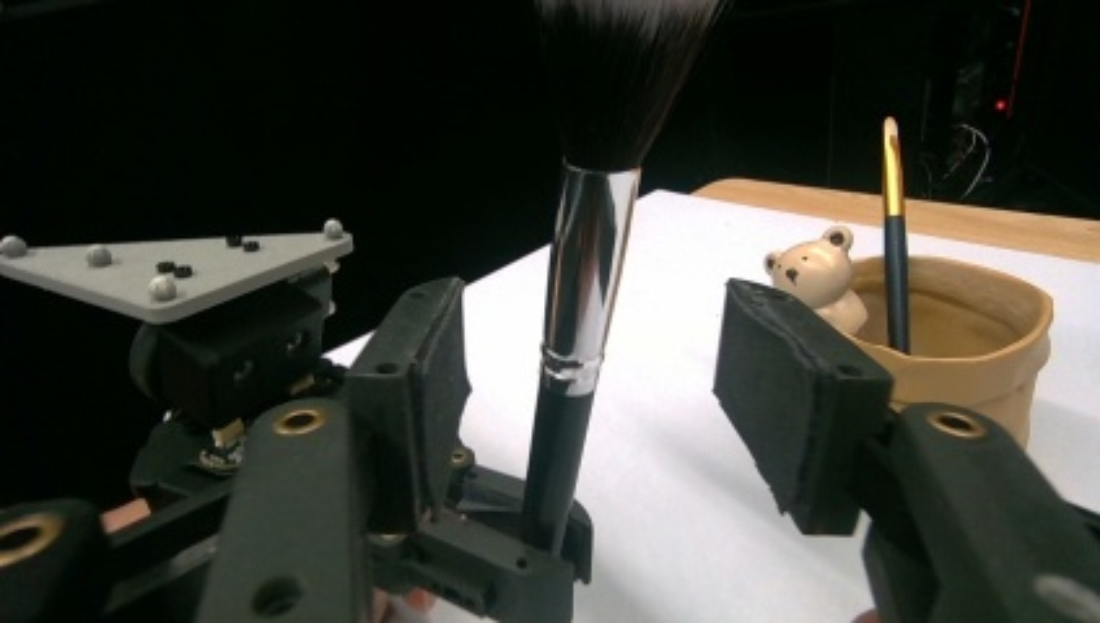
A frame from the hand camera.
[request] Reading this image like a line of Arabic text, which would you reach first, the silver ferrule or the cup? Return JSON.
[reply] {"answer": "the cup"}
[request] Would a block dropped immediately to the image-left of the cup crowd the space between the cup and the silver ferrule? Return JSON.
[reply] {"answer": "yes"}
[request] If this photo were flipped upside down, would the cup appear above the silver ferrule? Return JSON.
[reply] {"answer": "yes"}
